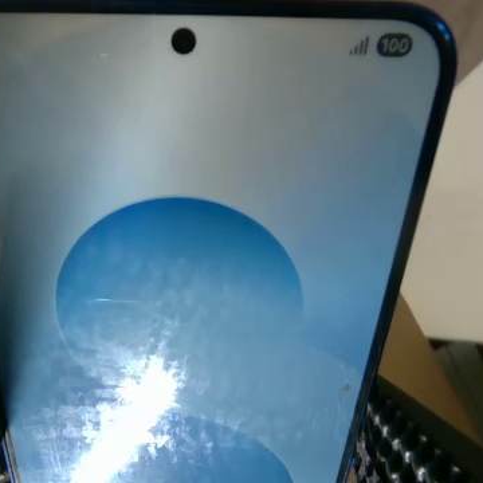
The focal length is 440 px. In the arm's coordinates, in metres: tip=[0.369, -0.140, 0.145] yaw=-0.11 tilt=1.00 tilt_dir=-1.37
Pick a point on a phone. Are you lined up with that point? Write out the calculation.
Phone: pixel (187, 142)
Spot straight below the gripper: (176, 396)
Error right in the image ≈ 0.020 m
Error up in the image ≈ 0.035 m
Image right, in the arm's axes = (cos(yaw), sin(yaw)) = (cos(-0.11), sin(-0.11)) = (0.994, -0.110)
Image up, in the arm's axes = (-sin(yaw), cos(yaw)) = (0.110, 0.994)
Move = error right * image right + error up * image up = 0.020 * (0.994, -0.110) + 0.035 * (0.110, 0.994) = (0.024, 0.033) m
New position = tip + move = (0.369, -0.140) + (0.024, 0.033) = (0.393, -0.107) m
Distance to move = sqrt(0.024^2 + 0.033^2) = 0.041 m
Lined up (within 0.02 m)? 0.041 >= 0.02, so no
